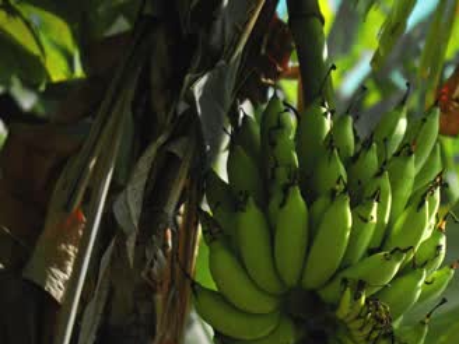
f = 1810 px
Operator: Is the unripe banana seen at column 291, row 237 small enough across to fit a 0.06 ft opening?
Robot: No.
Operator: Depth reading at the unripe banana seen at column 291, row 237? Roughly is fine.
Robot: The range from the camera to the unripe banana seen at column 291, row 237 is 8 ft.
